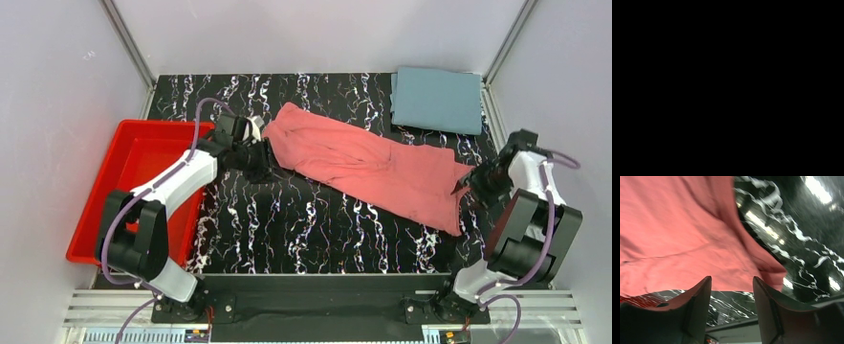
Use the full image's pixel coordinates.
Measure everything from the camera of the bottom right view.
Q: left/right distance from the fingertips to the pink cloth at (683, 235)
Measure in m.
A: left: 0.070 m
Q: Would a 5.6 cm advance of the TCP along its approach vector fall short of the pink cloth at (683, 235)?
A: yes
